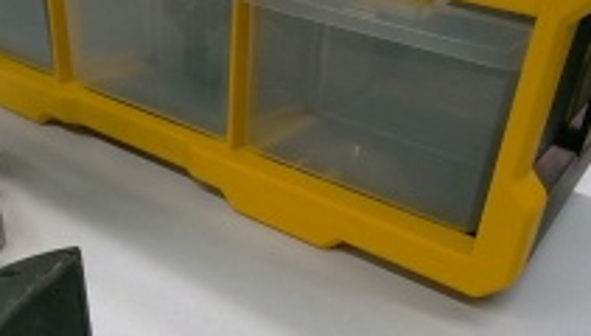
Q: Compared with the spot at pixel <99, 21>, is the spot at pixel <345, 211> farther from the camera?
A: no
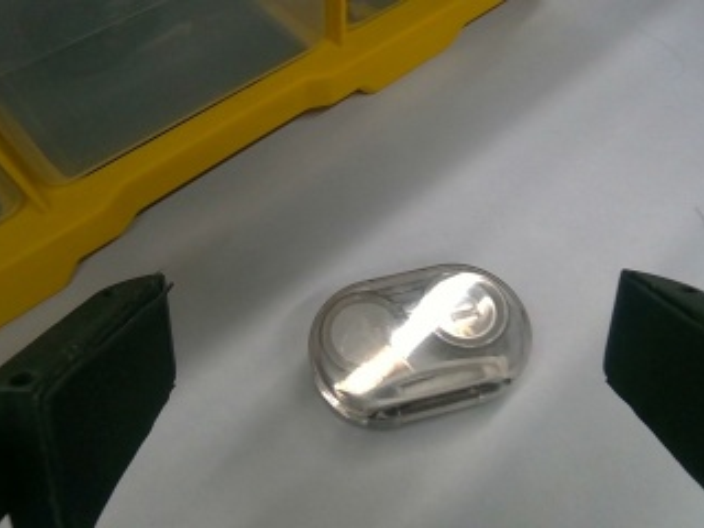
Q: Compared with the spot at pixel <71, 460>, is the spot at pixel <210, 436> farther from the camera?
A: yes
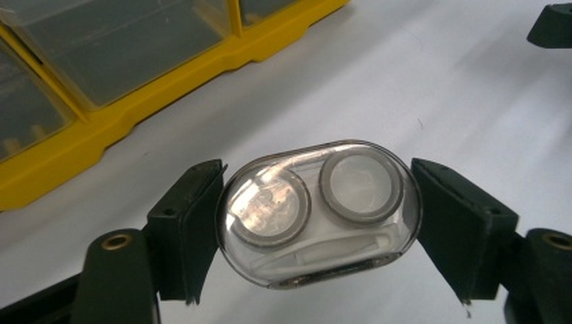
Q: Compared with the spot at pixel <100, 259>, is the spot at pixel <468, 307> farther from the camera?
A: yes
